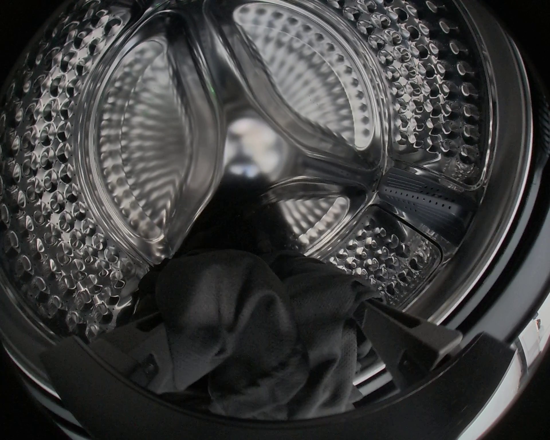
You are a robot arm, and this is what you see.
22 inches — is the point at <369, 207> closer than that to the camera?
Yes.
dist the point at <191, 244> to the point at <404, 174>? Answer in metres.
Around 0.353 metres, point to point.
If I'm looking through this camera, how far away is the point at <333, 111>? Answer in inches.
It's 7.1 inches away.
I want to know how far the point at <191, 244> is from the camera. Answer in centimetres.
The point at <191, 244> sits about 18.9 centimetres away.
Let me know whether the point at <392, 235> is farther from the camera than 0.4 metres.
No.
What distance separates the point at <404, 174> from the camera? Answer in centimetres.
The camera is 19.7 centimetres from the point at <404, 174>.
